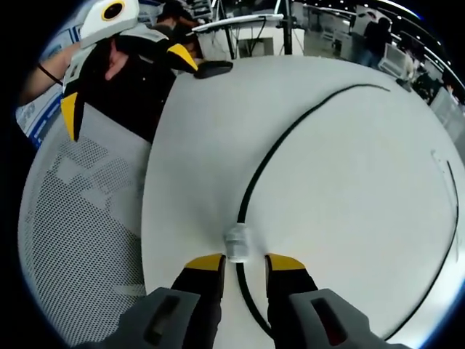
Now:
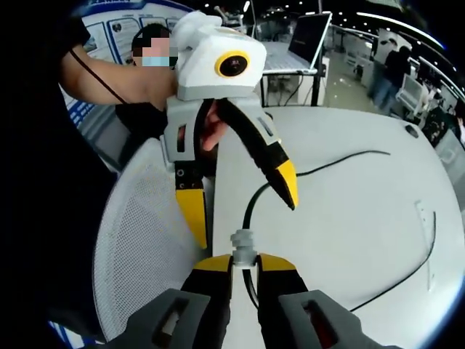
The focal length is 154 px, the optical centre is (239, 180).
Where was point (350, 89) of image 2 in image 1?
hidden
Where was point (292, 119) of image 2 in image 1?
[259, 65]
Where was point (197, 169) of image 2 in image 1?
moved
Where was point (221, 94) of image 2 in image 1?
moved
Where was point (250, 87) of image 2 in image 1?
moved
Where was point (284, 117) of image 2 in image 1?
[248, 66]
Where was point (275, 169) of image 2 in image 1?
moved
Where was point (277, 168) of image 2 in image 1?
moved
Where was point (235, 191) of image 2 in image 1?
[176, 145]
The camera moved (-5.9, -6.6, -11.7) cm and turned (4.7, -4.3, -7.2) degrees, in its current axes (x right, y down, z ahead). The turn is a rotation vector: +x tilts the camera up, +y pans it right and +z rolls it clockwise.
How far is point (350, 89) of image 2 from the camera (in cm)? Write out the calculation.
Same point in image 1: hidden, so can't triangulate
Depth ≈ 215.6 cm
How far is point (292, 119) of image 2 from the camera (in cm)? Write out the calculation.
Same point in image 1: (259, 65)
Lens distortion: too large to triangulate
Depth ≈ 45.1 cm
